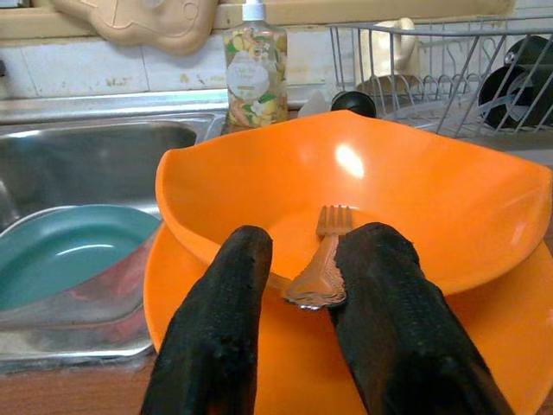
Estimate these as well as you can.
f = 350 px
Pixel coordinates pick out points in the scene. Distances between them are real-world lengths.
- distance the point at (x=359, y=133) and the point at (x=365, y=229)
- approximately 19cm
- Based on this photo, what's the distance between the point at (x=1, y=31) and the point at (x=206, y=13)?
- approximately 33cm
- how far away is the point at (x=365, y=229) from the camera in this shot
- approximately 9cm
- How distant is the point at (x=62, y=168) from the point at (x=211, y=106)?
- approximately 25cm
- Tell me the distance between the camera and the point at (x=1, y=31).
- approximately 54cm
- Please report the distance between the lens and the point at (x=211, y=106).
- approximately 55cm
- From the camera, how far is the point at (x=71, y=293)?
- approximately 21cm
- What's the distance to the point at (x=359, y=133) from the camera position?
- approximately 26cm
